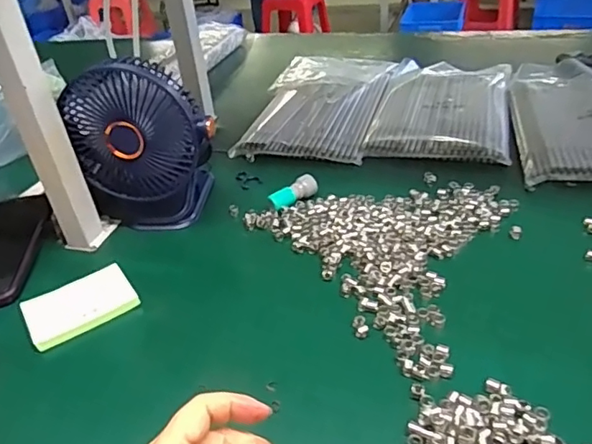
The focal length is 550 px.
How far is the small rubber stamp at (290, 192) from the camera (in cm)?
63.0
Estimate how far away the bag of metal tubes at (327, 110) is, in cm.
84.6
